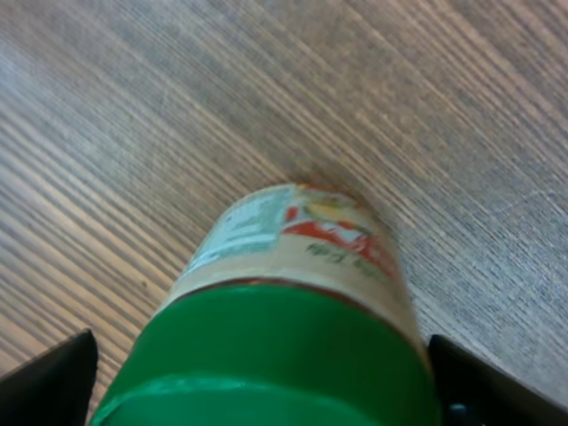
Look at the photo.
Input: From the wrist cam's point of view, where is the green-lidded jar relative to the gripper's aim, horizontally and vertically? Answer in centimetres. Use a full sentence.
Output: In the plane at right angles to the fingers, the tool must move to align with the green-lidded jar by 0.3 cm to the right and 2.8 cm up.
